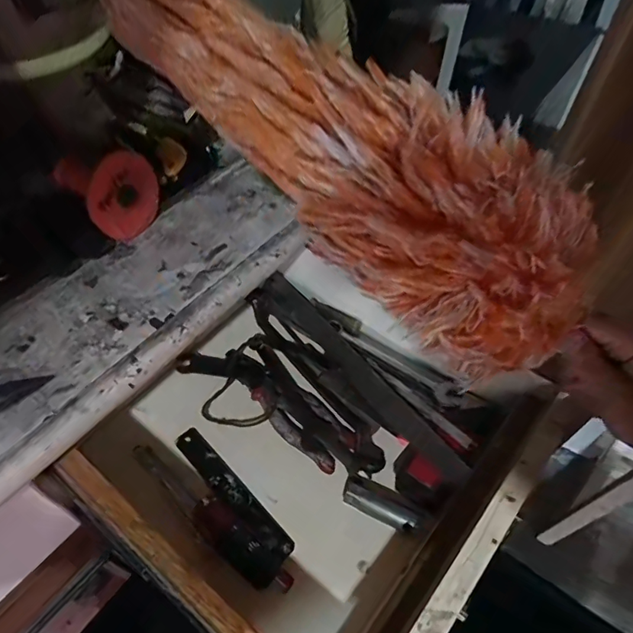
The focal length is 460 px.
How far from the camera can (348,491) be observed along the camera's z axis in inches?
16.10

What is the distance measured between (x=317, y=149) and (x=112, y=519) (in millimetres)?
293

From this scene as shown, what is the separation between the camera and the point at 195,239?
0.450m

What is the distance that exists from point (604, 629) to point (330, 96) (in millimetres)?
547

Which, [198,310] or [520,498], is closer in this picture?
[520,498]

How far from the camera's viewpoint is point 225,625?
0.278m

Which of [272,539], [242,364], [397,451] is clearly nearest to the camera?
[272,539]

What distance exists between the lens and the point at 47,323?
378 mm

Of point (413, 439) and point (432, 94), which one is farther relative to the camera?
point (413, 439)

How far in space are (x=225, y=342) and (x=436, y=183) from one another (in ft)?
1.096

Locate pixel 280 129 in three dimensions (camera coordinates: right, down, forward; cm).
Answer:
(-2.3, -10.7, 28.1)

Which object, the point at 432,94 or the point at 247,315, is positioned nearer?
the point at 432,94

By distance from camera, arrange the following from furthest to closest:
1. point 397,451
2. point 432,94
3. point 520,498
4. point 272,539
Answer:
point 397,451
point 272,539
point 520,498
point 432,94

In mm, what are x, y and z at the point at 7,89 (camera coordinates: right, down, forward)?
(-349, -254, 522)

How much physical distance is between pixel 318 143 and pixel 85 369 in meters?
0.243

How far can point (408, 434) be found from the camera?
44.4 cm

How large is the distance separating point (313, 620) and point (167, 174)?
0.431 metres

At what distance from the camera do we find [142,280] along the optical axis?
0.412 meters

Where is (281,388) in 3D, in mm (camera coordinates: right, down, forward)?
(-38, 78, 480)

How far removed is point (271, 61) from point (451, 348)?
201 millimetres

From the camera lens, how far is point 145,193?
1.436ft

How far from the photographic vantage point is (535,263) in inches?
10.60

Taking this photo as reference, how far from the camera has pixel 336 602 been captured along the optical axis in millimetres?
358
